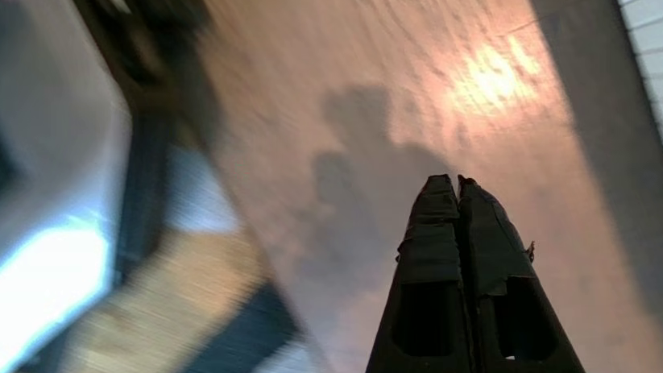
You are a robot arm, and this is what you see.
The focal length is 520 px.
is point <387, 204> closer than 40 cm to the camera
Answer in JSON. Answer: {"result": false}
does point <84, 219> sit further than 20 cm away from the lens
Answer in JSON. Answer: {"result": true}
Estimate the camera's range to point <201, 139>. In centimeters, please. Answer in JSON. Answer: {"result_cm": 62.9}
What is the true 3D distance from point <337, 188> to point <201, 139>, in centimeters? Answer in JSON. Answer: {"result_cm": 16.6}
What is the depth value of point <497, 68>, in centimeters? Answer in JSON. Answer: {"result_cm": 55.8}
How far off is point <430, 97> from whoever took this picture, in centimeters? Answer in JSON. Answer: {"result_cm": 57.6}
